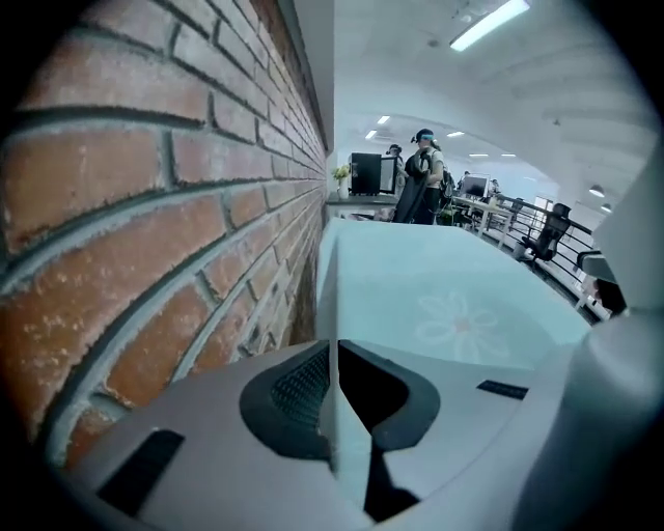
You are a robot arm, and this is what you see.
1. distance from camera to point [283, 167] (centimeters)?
34.6cm or so.
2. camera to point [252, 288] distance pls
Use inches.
Estimated at 8.7in.
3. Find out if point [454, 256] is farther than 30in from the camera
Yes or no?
No
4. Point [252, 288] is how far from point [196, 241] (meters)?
That's roughly 0.121m.
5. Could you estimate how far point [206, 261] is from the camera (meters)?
It's roughly 0.130m from the lens.
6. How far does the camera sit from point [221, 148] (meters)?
Depth: 0.129m.
